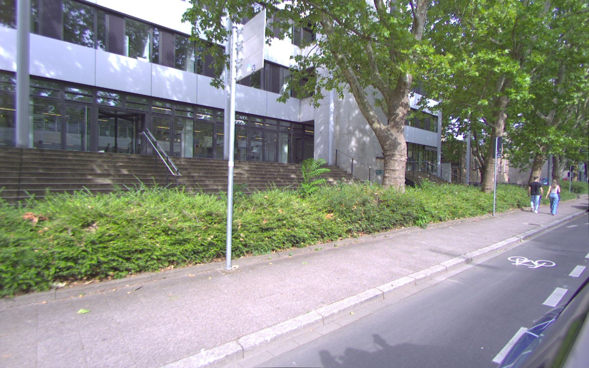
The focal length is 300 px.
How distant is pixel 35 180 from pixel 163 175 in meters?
3.59

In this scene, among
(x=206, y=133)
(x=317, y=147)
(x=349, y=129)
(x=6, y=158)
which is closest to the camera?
(x=6, y=158)

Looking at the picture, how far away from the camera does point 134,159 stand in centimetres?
1162

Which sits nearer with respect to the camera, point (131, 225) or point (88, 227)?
point (88, 227)

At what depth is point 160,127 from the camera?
27795mm

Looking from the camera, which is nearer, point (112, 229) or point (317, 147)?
point (112, 229)

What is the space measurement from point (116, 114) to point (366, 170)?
15.3 meters

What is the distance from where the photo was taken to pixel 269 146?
25792 millimetres

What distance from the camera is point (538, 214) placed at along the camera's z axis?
13.5 meters

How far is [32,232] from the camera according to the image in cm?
366

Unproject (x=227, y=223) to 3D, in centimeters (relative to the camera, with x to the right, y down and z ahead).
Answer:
(-107, 70, 519)

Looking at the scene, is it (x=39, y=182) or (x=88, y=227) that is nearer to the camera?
(x=88, y=227)

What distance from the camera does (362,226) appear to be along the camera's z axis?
6.82 m

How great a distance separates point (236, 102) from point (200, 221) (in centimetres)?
184

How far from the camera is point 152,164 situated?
11.7 m

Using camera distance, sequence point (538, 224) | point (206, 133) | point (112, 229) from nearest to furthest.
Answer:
1. point (112, 229)
2. point (538, 224)
3. point (206, 133)

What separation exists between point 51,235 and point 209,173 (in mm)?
9014

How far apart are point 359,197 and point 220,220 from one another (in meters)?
3.51

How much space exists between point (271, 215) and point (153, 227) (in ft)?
7.19

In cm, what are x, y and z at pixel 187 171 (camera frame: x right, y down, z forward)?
(-402, -34, 1194)

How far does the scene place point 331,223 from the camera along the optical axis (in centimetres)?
639

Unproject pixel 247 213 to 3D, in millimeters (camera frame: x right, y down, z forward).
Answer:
(-832, 616, 5917)

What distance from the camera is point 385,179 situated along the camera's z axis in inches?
376
